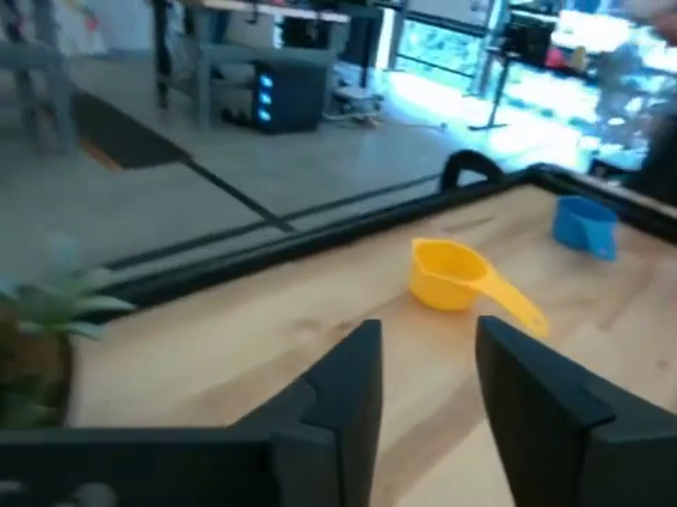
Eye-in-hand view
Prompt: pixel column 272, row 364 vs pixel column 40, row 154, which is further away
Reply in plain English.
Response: Pixel column 40, row 154 sits farther back.

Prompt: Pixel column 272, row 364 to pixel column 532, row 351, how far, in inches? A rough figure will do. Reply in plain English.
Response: Best guess: 12 inches.

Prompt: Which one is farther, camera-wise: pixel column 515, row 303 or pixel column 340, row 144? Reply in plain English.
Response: pixel column 340, row 144

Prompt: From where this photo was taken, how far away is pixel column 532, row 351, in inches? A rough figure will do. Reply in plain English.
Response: Approximately 3 inches.

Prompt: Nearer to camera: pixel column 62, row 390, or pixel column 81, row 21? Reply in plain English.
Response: Pixel column 62, row 390 is closer to the camera.

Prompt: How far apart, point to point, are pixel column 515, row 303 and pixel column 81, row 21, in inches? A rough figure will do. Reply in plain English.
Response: I get 190 inches.

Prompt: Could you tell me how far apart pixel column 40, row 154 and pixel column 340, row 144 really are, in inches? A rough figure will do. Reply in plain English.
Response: They're about 77 inches apart.

